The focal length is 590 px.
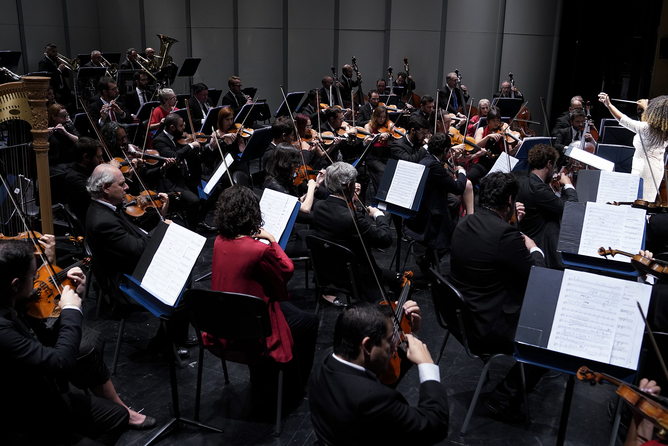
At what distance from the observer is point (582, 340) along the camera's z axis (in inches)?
98.2

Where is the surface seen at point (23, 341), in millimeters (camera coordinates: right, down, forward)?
(-1211, 462, 2304)

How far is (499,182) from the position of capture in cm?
346

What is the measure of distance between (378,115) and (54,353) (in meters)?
5.67

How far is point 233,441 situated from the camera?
11.0ft

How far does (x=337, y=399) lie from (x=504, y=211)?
1974 mm

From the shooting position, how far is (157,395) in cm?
379

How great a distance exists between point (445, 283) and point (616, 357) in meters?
1.02

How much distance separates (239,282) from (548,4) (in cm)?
1072

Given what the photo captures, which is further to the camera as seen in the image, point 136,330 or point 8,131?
point 8,131

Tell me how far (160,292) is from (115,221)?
0.88 m

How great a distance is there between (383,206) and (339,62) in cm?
831

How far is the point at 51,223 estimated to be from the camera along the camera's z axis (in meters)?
3.98

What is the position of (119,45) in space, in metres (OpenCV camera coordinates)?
(-5.19, -4.29, 14.42)

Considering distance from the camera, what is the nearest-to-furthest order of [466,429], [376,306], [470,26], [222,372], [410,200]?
[376,306], [466,429], [222,372], [410,200], [470,26]

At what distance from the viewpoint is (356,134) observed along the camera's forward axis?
302 inches

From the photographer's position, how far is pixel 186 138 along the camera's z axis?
6891 millimetres

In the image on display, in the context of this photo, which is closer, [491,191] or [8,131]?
[491,191]

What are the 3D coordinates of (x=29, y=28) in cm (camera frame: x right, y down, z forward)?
(-680, -433, 1336)

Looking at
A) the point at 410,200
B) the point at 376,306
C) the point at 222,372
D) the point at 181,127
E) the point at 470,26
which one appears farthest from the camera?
the point at 470,26

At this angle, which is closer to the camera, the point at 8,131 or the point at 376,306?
the point at 376,306

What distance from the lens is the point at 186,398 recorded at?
147 inches

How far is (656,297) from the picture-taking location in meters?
2.88
